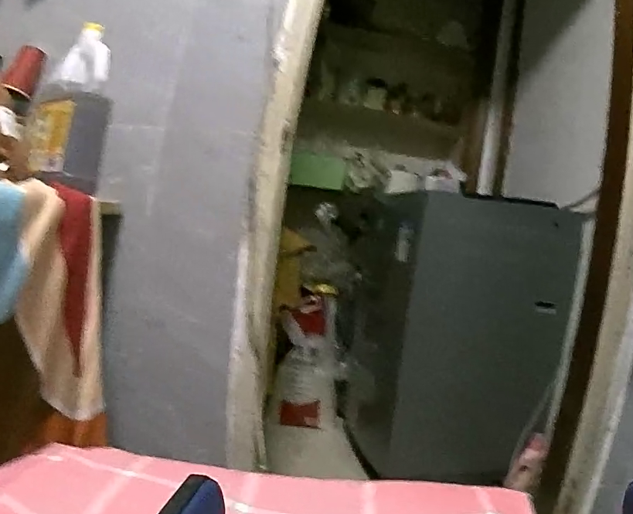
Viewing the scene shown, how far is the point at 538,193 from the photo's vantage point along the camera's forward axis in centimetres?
153.6

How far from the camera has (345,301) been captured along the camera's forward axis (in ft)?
5.80

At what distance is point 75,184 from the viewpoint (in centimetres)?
56.0

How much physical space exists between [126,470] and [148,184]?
1.546ft

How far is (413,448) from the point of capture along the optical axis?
115.9cm

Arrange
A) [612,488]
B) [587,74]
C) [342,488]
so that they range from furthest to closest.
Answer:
[587,74]
[612,488]
[342,488]

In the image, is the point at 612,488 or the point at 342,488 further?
the point at 612,488

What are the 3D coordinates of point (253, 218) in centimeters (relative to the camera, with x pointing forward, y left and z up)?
(74.5, 9.9, 6.2)

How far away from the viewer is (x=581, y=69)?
4.294 ft

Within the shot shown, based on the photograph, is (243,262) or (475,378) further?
(475,378)

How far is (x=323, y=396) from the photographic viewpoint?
5.544 feet

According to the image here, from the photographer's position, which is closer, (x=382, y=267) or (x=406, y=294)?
(x=406, y=294)

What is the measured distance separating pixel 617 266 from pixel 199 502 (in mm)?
966

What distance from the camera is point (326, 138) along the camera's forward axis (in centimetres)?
201.1

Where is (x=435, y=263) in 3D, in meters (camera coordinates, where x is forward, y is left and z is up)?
(1.128, -0.287, -0.015)

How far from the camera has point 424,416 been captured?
45.40 inches

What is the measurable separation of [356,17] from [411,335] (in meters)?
1.56

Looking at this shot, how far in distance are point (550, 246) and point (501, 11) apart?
4.566 ft

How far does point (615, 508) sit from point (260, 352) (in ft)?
2.85

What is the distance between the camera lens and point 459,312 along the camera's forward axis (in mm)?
1147

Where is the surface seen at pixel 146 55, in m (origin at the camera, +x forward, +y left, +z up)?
(0.705, 0.293, 0.339)

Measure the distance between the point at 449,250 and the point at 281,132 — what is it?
57.4 cm

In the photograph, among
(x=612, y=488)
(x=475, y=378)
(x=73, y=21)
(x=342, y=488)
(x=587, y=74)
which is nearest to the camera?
(x=342, y=488)
